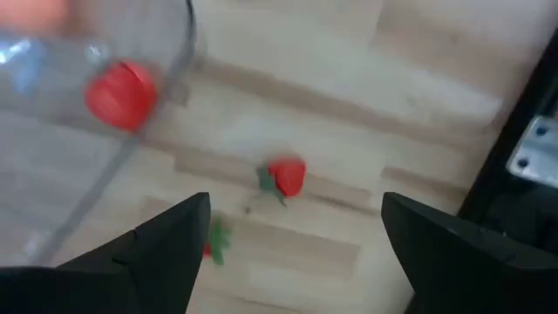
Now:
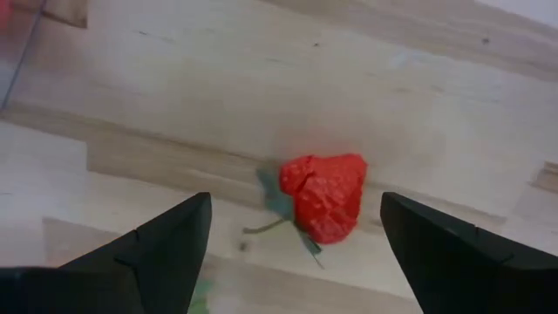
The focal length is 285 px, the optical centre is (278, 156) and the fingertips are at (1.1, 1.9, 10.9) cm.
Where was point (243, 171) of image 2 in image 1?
[249, 169]
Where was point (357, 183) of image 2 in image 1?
[302, 175]
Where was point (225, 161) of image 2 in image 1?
[241, 164]
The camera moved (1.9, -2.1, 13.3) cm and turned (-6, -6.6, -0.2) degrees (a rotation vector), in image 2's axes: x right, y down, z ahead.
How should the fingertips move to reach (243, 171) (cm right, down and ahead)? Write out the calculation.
Match in image 1: (249, 169)
Lens distortion: small
Without the rotation = (249, 169) rotated by (6, 6.6, 0.2) degrees = (282, 139)
Shift in x = 282 - 243 = 39 px
Pixels from centre = 282 - 278 = 4 px
Depth = (focal length × move right - pixels from centre × move ahead) / shift = (285 × 1.9 - 4 × 13.3) / 39 = (541.5 - 53.2) / 39 = 488.3 / 39 = 12.5 cm
Right of the camera = (x - centre x) × depth / focal length = (243 - 278) × 12.5 / 285 = -1.5 cm
Down from the camera = (y - centre y) × depth / focal length = (171 - 156) × 12.5 / 285 = 0.7 cm
From the fingertips = (right, down, depth) - fingertips = (-1.5, 0.7, 12.5) - (1.1, 1.9, 10.9) = (-2.6, -1.2, 1.6) cm
Would the fingertips close on that exact spot? no
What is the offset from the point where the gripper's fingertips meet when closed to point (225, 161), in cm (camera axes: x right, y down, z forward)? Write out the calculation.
Match in image 1: (241, 164)
Lens distortion: small
Without the rotation = (241, 164) rotated by (6, 6.6, 0.2) degrees = (274, 134)
Shift in x = 274 - 225 = 49 px
Pixels from centre = 274 - 278 = -4 px
Depth = (focal length × move right - pixels from centre × move ahead) / shift = (285 × 1.9 - (-4) × 13.3) / 49 = (541.5 - (-53.2)) / 49 = 594.7 / 49 = 12.1 cm
Right of the camera = (x - centre x) × depth / focal length = (225 - 278) × 12.1 / 285 = -2.3 cm
Down from the camera = (y - centre y) × depth / focal length = (161 - 156) × 12.1 / 285 = 0.2 cm
From the fingertips = (right, down, depth) - fingertips = (-2.3, 0.2, 12.1) - (1.1, 1.9, 10.9) = (-3.4, -1.7, 1.2) cm
Would the fingertips close on that exact spot? no
